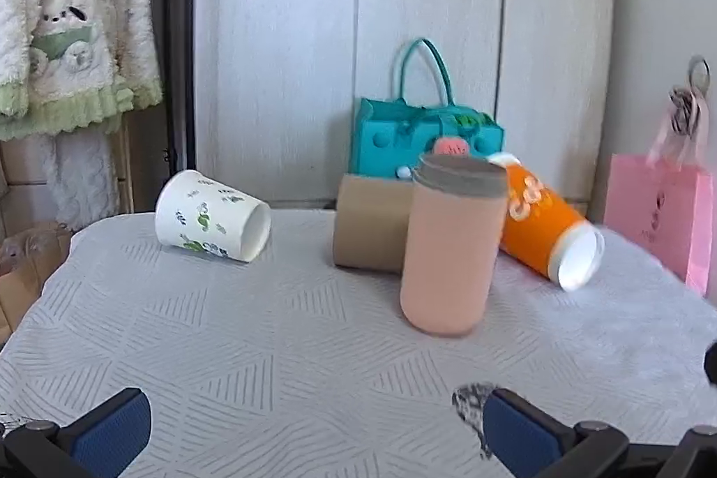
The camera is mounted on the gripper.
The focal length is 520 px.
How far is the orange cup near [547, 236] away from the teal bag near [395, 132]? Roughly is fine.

approx. 574 mm

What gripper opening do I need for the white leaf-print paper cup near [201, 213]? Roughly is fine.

approx. 60 mm

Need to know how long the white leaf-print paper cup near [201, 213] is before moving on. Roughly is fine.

approx. 99 mm

